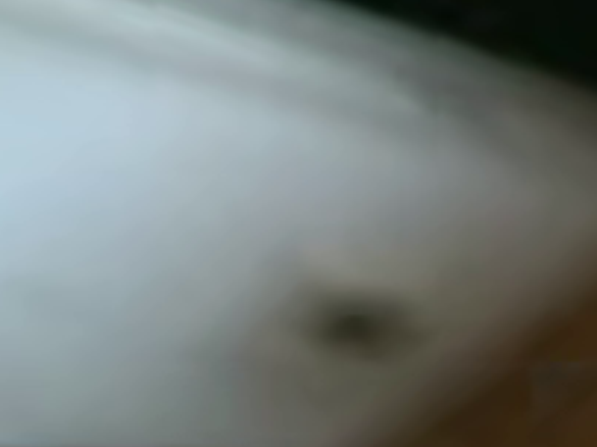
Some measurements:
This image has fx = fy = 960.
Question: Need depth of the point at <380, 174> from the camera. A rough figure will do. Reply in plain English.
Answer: Depth: 545 millimeters.

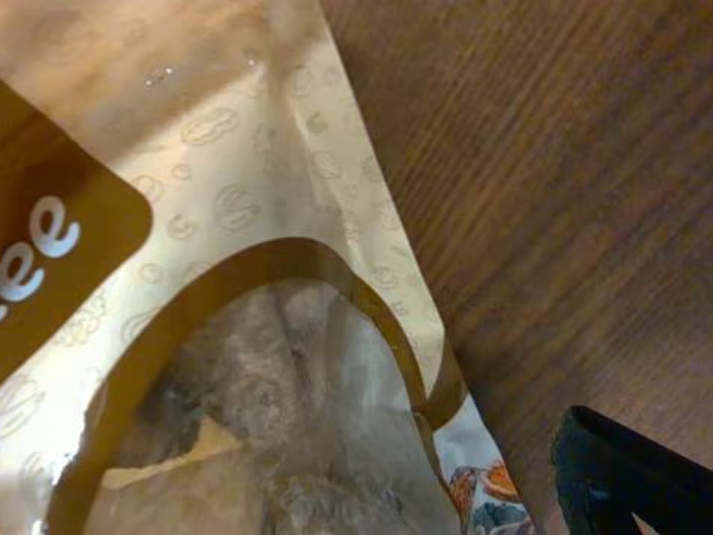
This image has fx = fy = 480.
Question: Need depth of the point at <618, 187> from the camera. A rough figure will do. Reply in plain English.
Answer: Depth: 109 millimeters.

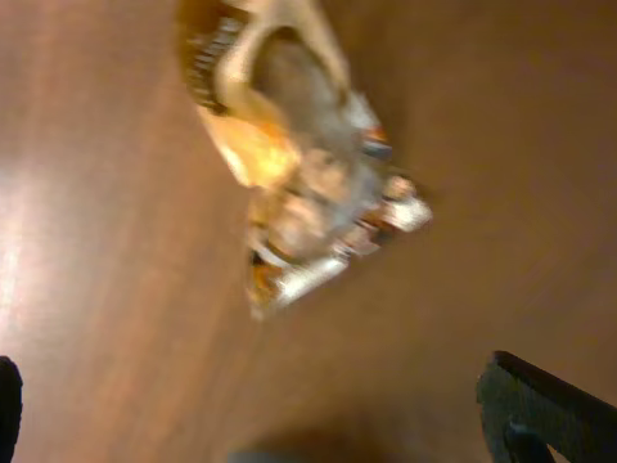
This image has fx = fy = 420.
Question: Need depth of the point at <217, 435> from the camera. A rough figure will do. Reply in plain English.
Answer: Depth: 396 millimeters.

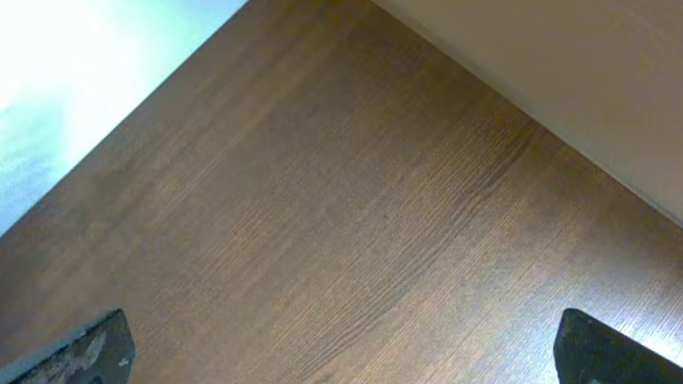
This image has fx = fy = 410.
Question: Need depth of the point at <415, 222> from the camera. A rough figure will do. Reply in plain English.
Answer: Depth: 470 millimeters.

